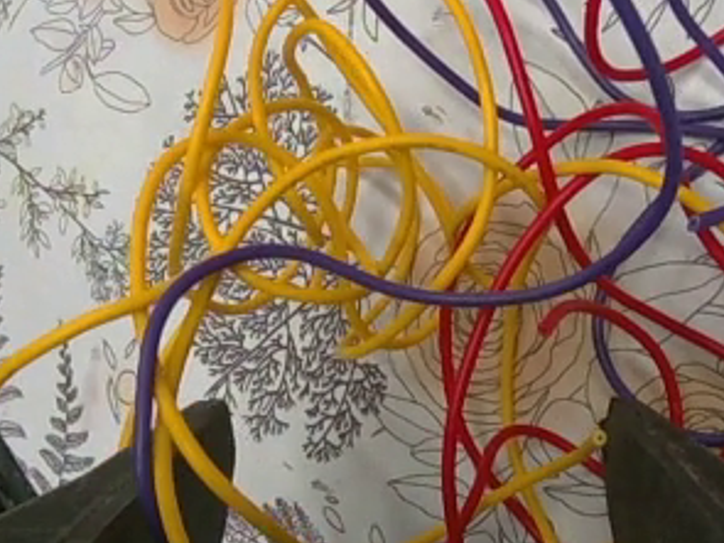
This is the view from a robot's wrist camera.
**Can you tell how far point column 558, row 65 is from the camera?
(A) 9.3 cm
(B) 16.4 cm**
(B) 16.4 cm

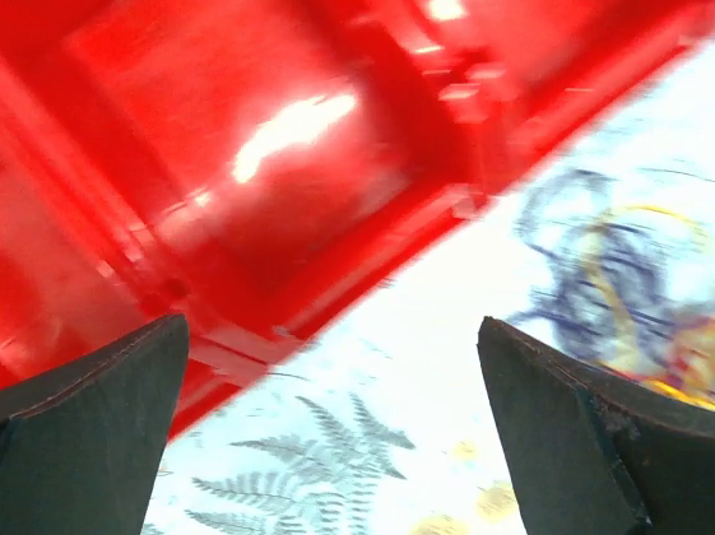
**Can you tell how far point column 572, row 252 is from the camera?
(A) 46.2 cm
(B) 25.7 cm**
(B) 25.7 cm

